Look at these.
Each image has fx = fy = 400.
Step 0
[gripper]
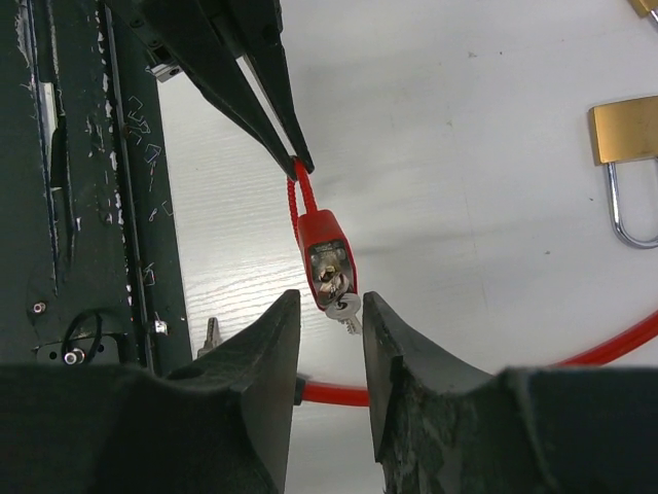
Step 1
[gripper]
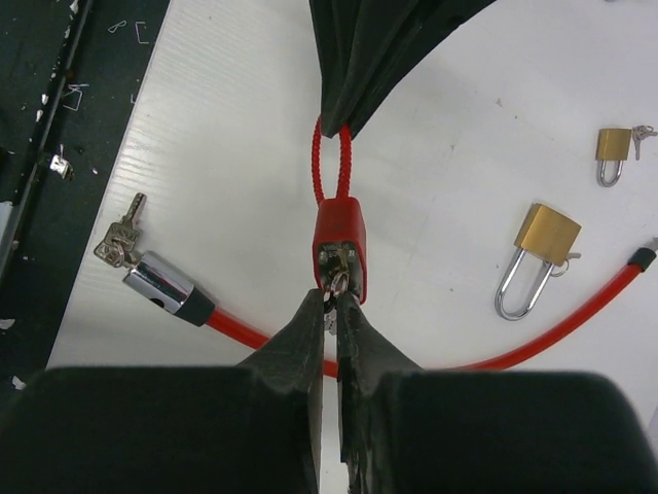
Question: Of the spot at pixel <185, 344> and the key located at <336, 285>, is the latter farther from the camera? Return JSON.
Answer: {"estimate": false}

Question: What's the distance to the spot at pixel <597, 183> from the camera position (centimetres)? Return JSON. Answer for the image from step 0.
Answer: {"estimate_cm": 32}

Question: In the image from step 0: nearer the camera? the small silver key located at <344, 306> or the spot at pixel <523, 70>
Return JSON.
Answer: {"estimate": "small silver key located at <344, 306>"}

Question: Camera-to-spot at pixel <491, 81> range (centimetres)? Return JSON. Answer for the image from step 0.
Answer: {"estimate_cm": 33}

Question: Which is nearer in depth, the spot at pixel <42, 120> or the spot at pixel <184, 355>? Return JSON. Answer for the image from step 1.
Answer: {"estimate": "spot at pixel <42, 120>"}

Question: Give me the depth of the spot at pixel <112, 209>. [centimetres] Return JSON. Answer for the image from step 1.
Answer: {"estimate_cm": 26}

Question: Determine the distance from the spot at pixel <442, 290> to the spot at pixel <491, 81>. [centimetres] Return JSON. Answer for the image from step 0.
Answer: {"estimate_cm": 18}

